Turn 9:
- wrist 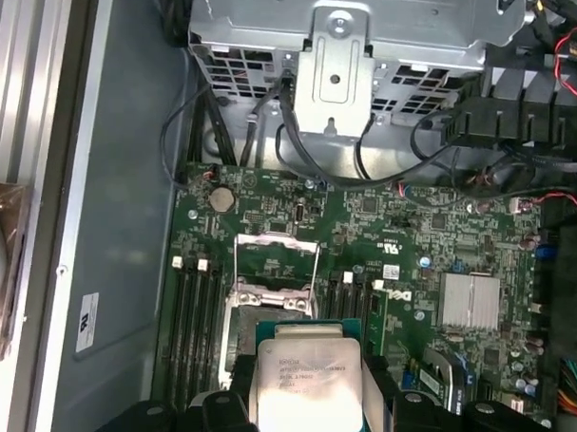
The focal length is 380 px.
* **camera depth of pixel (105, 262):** 8.5 in
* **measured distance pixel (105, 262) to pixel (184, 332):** 4.5 in
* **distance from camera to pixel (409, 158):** 13.0 in
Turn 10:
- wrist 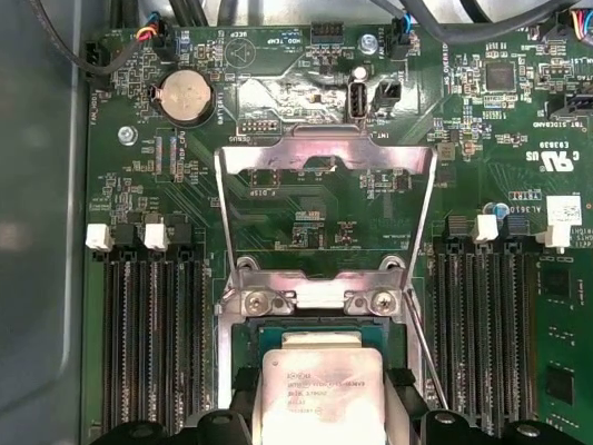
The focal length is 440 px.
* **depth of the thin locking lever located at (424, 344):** 6.4 in
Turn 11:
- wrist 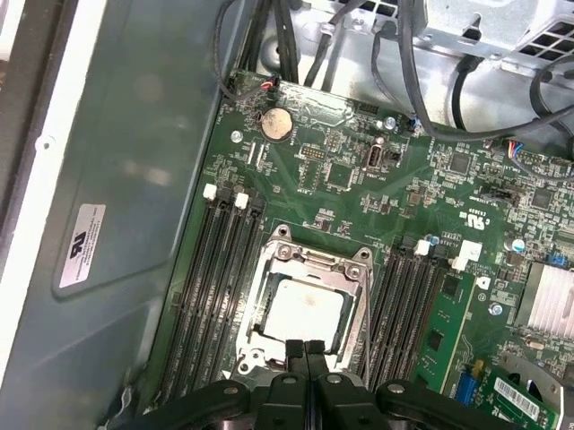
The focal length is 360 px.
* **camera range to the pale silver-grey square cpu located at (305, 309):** 8.9 in
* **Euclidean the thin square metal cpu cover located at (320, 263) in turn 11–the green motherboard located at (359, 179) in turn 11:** 2.4 in
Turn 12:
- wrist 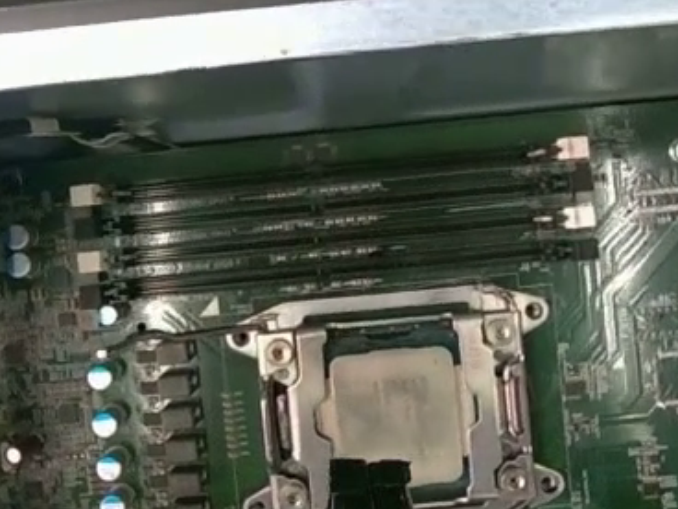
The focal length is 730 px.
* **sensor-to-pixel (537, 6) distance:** 3.4 in
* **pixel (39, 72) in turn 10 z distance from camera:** 5.7 in
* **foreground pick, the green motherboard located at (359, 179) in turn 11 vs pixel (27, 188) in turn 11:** pixel (27, 188) in turn 11
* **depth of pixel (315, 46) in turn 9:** 9.5 in
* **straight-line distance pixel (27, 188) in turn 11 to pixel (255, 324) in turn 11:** 6.7 in
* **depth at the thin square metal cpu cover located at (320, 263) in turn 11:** 9.0 in
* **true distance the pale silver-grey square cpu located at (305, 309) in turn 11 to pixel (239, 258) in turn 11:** 2.1 in
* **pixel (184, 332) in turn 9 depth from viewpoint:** 12.0 in
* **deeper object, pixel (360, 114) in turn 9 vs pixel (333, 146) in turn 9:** pixel (333, 146) in turn 9
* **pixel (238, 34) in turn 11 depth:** 9.1 in
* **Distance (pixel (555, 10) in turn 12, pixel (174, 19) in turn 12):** 1.8 in
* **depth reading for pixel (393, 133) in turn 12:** 9.0 in
